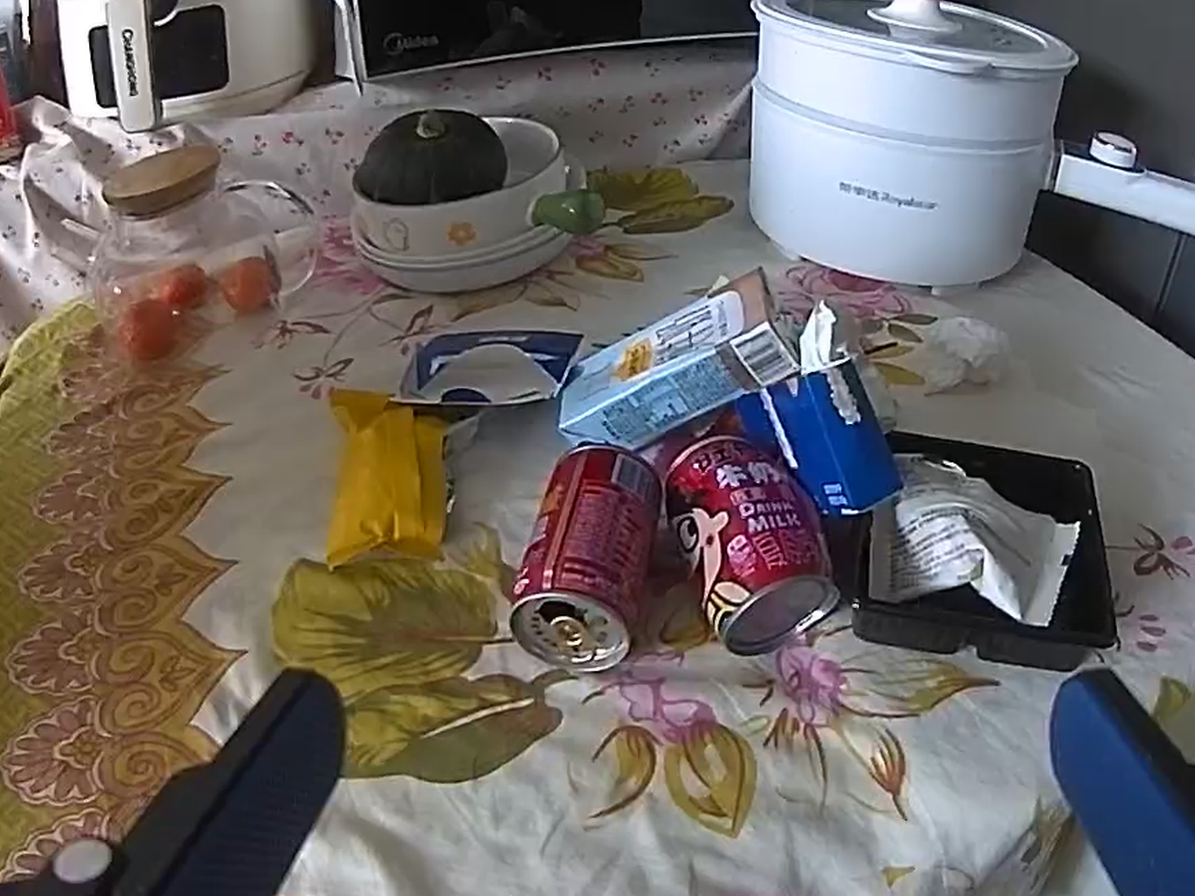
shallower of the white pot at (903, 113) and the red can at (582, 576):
the red can
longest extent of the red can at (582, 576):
9.5cm
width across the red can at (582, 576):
4.8cm
